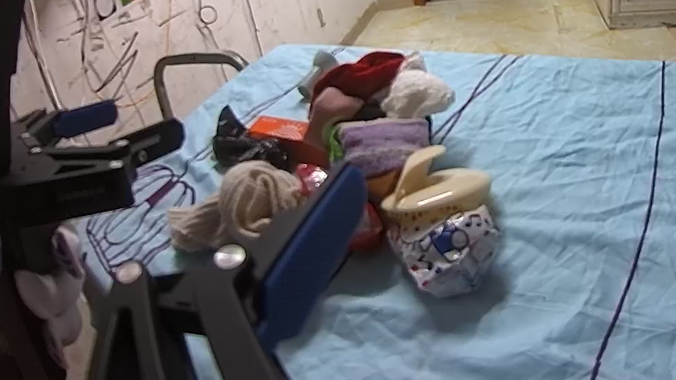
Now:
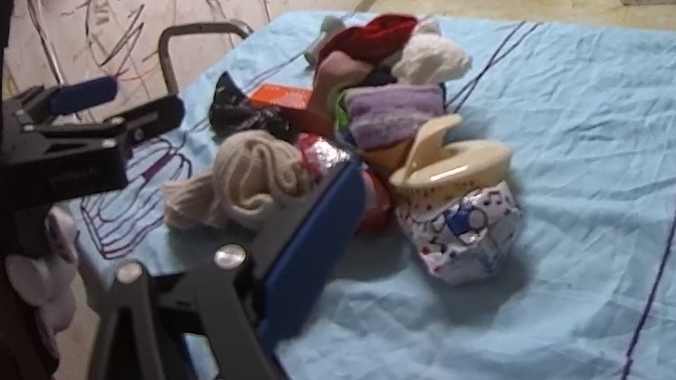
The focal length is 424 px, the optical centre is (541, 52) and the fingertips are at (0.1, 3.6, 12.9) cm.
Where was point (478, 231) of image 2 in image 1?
[461, 250]
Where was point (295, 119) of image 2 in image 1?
[292, 149]
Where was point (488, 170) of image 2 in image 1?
[469, 196]
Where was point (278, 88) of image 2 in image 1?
[275, 120]
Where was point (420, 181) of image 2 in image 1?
[408, 206]
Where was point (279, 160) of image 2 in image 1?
[281, 188]
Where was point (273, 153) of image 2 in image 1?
[276, 182]
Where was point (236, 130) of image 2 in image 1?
[239, 160]
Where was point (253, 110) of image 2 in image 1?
[253, 141]
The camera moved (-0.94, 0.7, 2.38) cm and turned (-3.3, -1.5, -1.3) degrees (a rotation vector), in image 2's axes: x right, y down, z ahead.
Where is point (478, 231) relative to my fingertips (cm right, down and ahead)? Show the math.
In image 1: (461, 250)
Lens distortion: too large to triangulate
Depth by eye ≈ 17.4 cm
Right of the camera ≈ -2.8 cm
Down from the camera ≈ 8.0 cm
Offset = (right, down, depth) - fingertips = (-2.8, 8.0, 17.4) - (0.1, 3.6, 12.9) = (-2.9, 4.4, 4.5) cm
Is that point where the fingertips would close? no
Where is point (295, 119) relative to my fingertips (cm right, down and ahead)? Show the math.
In image 1: (292, 149)
Lens distortion: too large to triangulate
Depth by eye ≈ 25.7 cm
Right of the camera ≈ -17.2 cm
Down from the camera ≈ 4.7 cm
Offset = (right, down, depth) - fingertips = (-17.2, 4.7, 25.7) - (0.1, 3.6, 12.9) = (-17.3, 1.1, 12.8) cm
Is that point where the fingertips would close? no
